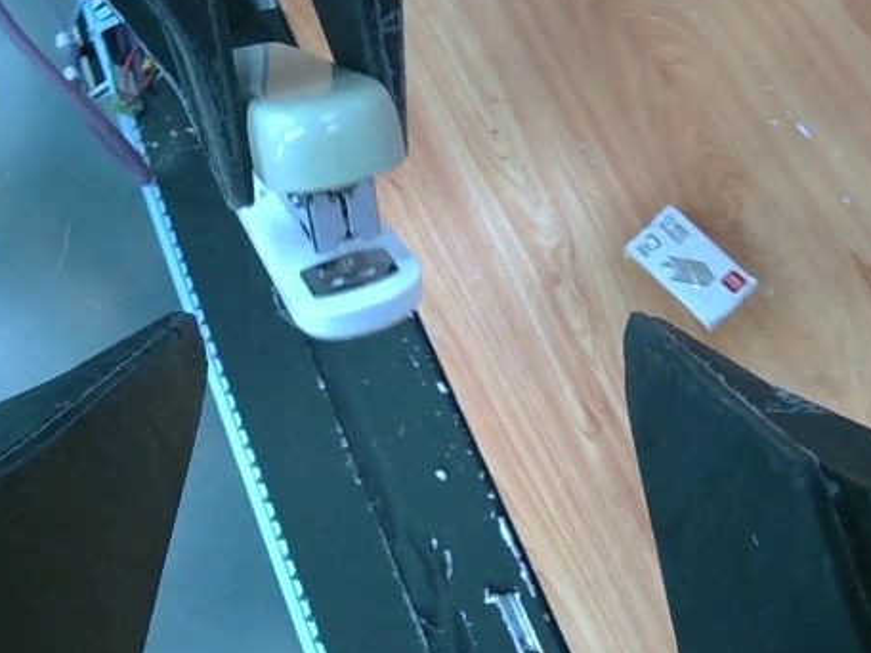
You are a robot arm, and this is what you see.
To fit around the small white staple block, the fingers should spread 0.03 m.
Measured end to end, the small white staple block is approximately 0.05 m.
